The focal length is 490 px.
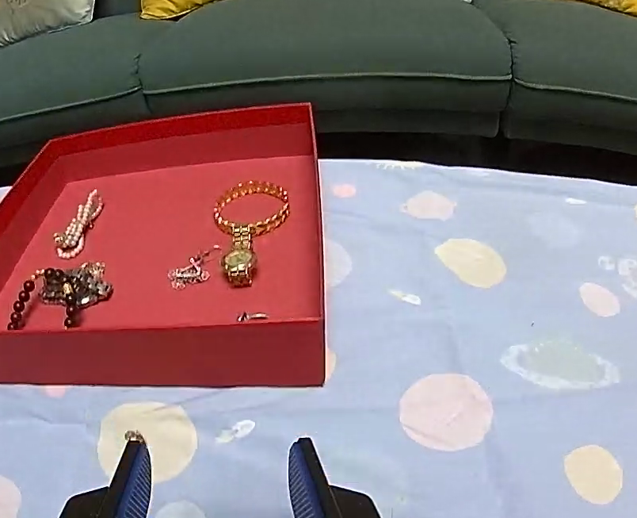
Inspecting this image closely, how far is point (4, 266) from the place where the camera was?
0.31 metres

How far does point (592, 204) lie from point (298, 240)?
0.25m

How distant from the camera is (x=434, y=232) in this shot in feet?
1.09

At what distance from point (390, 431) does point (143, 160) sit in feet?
1.05

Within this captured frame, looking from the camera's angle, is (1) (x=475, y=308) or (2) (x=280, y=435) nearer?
(2) (x=280, y=435)

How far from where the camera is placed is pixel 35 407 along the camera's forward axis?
232 mm

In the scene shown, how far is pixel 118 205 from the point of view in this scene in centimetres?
38.2

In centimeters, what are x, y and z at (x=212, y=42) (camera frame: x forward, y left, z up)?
(86.2, 18.3, 42.2)

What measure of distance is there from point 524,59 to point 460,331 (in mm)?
746

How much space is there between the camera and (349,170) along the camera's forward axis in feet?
1.31

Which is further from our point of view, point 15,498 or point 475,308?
point 475,308

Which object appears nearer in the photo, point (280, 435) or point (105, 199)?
point (280, 435)

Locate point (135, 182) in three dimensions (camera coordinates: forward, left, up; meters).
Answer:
(0.408, 0.159, 0.071)

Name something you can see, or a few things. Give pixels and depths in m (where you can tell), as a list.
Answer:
- dark bead bracelet (62,289)
- gold watch (240,263): 0.295 m
- red tray (131,356): 0.224 m
- gold bracelet (253,205)
- green sofa (328,63): 0.830 m

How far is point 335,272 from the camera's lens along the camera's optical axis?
307 mm

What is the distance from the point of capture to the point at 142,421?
22.7 centimetres

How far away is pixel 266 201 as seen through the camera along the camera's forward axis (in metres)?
0.37

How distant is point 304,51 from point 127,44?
389mm
